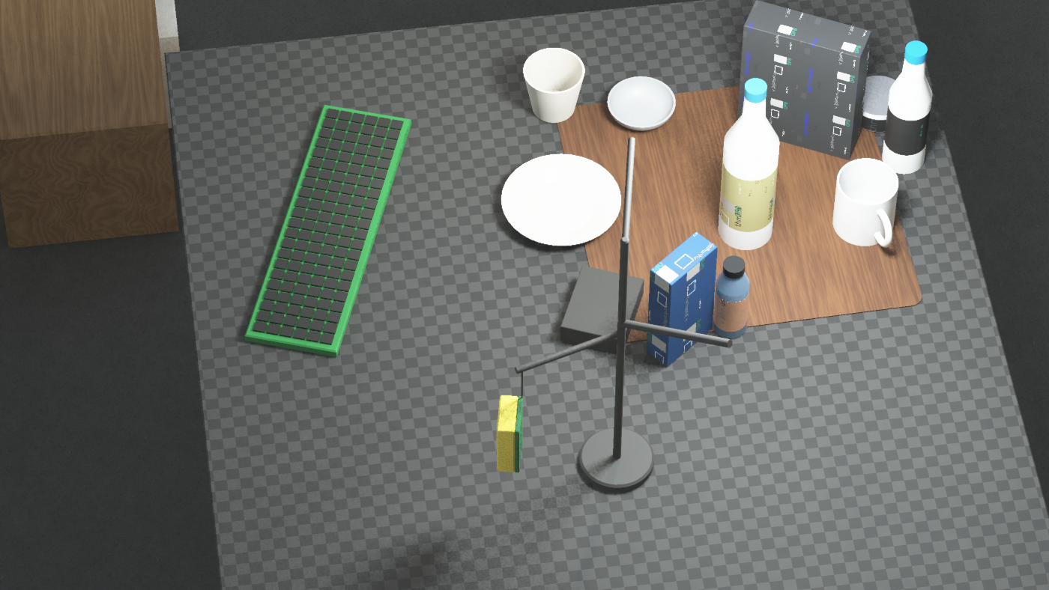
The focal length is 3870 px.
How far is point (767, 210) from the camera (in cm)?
536.4
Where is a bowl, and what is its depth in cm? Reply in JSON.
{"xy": [641, 103], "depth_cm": 558.0}
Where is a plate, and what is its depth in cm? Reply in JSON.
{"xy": [561, 199], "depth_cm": 546.7}
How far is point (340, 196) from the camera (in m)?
5.455
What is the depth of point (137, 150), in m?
6.417
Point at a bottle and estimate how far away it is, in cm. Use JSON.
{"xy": [908, 113], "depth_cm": 540.6}
